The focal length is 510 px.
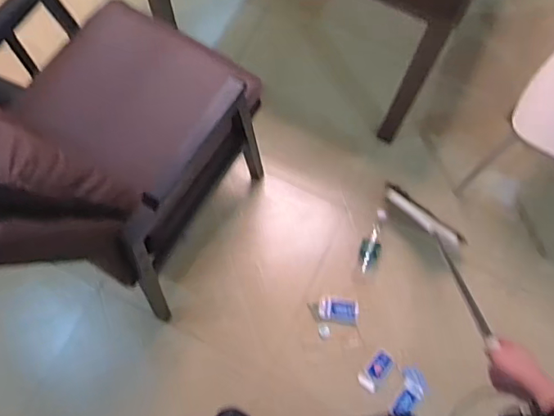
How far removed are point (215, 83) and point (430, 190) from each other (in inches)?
37.19

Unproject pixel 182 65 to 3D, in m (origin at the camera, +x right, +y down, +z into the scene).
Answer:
(-0.241, -0.361, 1.301)

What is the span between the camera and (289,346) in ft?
5.413

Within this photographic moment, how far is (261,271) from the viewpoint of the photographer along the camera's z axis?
1.707 meters

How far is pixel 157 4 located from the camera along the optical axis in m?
1.753

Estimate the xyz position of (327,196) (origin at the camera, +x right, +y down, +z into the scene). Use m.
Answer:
(0.175, -0.041, 1.765)

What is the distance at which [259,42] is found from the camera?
2.038 m

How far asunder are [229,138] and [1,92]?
0.649m

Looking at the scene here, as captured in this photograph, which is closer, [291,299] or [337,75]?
[291,299]

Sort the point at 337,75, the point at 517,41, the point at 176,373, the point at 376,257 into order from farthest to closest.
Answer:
the point at 517,41 → the point at 337,75 → the point at 376,257 → the point at 176,373

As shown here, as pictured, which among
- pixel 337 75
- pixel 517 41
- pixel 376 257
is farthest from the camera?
pixel 517 41

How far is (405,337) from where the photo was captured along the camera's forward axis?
166.0 cm

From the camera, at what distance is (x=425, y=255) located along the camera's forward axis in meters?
1.701

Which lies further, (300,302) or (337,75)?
(337,75)

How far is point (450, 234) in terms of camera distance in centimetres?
162.3

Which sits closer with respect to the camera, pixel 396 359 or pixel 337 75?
pixel 396 359

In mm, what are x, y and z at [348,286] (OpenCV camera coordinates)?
(235, 258, 1694)

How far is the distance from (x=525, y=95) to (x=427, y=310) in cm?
73.2

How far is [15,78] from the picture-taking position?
55.70 inches

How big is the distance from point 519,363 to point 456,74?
4.489ft

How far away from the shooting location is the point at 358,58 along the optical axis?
2.008 metres

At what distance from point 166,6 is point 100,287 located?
0.995 metres

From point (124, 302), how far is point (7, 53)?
2.571 ft
